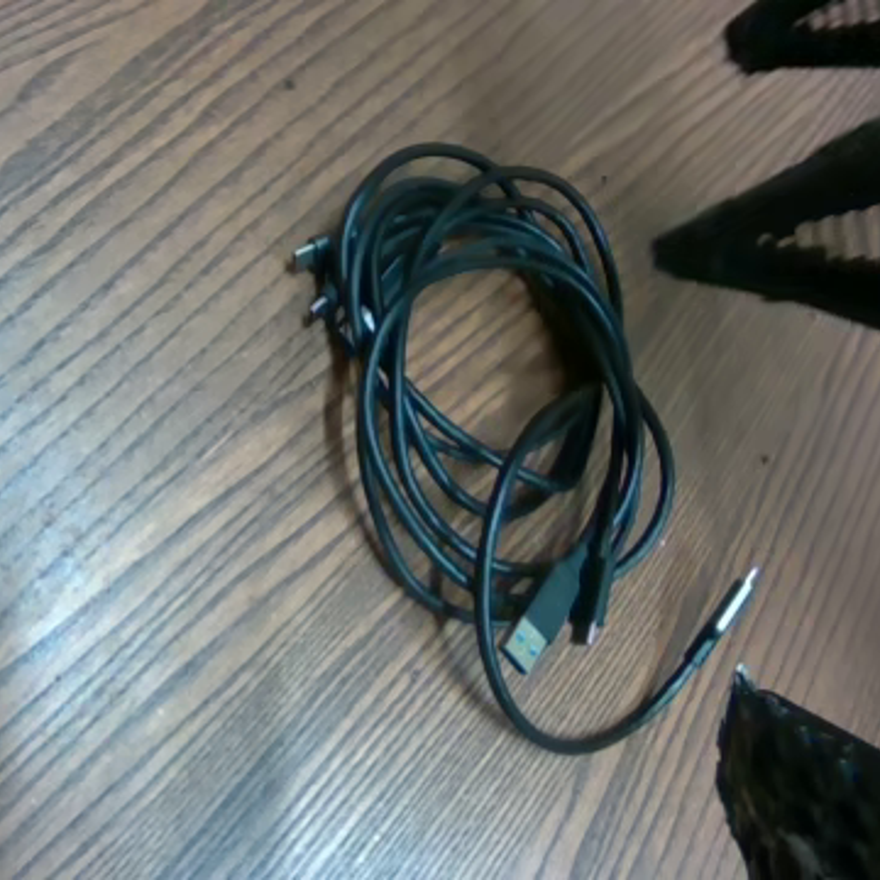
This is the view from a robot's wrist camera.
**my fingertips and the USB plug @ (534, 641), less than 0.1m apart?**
No.

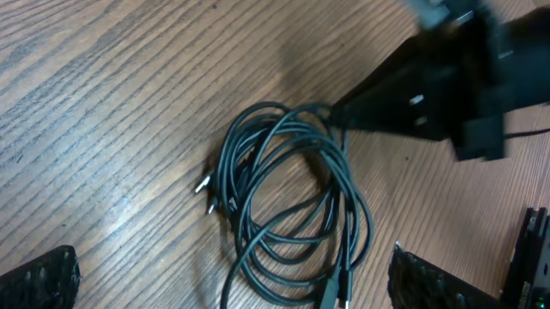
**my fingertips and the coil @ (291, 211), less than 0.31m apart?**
Yes.

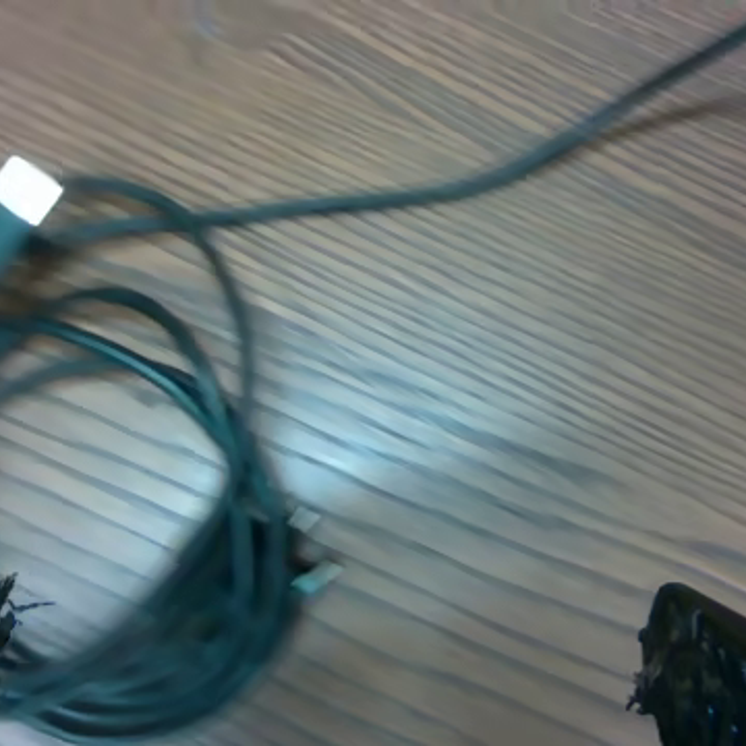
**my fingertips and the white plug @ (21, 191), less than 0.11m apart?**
No.

